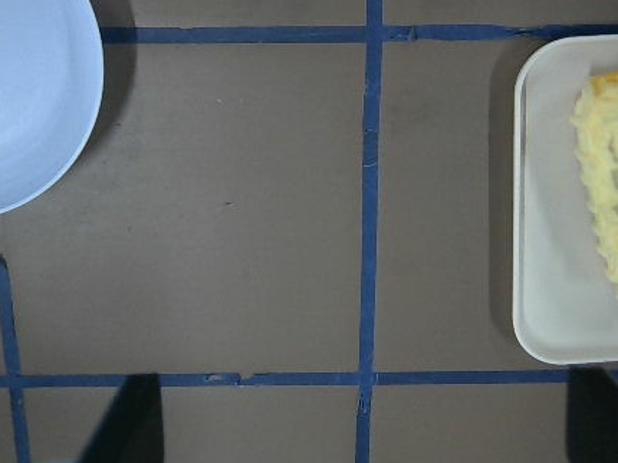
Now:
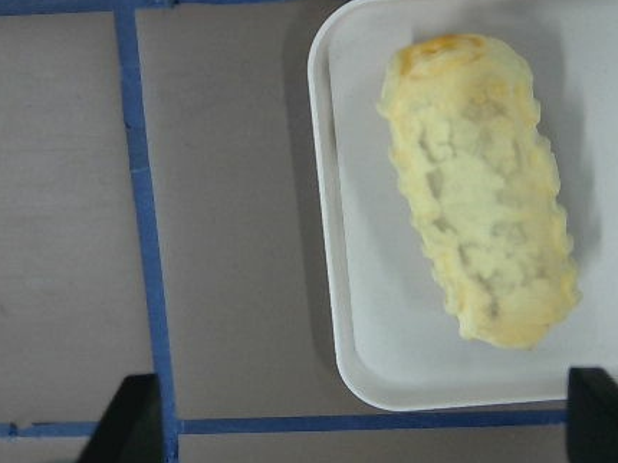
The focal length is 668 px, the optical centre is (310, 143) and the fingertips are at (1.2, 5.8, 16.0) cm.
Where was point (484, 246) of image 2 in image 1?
out of view
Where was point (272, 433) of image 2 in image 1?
[448, 384]
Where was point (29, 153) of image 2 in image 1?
[284, 149]
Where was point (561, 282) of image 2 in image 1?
out of view
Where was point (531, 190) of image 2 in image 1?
out of view
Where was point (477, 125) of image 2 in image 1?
out of view
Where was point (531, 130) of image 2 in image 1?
out of view
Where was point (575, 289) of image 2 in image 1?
out of view
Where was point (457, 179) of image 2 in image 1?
out of view
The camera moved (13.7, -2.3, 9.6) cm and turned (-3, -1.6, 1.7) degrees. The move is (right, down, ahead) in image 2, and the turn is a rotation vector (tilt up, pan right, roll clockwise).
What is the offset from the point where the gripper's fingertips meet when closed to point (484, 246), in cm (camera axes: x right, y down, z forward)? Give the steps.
Same point in image 1: out of view, so can't triangulate
Estimated depth ≈ 29.6 cm
Right of the camera = (x - centre x) * depth / focal length = (484 - 310) * 29.6 / 668 = 7.7 cm
Down from the camera = (y - centre y) * depth / focal length = (246 - 143) * 29.6 / 668 = 4.6 cm
Offset = (right, down, depth) - fingertips = (7.7, 4.6, 29.6) - (1.2, 5.8, 16.0) = (6.5, -1.2, 13.6) cm
Would closing now pinch that exact spot? no
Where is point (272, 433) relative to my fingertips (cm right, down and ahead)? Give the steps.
Same point in image 1: (448, 384)
Lens distortion: small
Without the rotation = (448, 384) rotated by (3, 1.6, -1.7) degrees = (472, 342)
Disparity in x = 472 - 272 = 200 px
Pixels from centre = 472 - 310 = 162 px
Depth = (focal length * move right - pixels from centre * move ahead) / disparity = (668 * 13.7 - 162 * 9.6) / 200 = (9151.6 - 1555.2) / 200 = 7596.4 / 200 = 38.0 cm
Right of the camera = (x - centre x) * depth / focal length = (272 - 310) * 38.0 / 668 = -2.2 cm
Down from the camera = (y - centre y) * depth / focal length = (433 - 143) * 38.0 / 668 = 16.5 cm
Offset = (right, down, depth) - fingertips = (-2.2, 16.5, 38.0) - (1.2, 5.8, 16.0) = (-3.4, 10.7, 22.0) cm
Would closing now pinch that exact spot? no
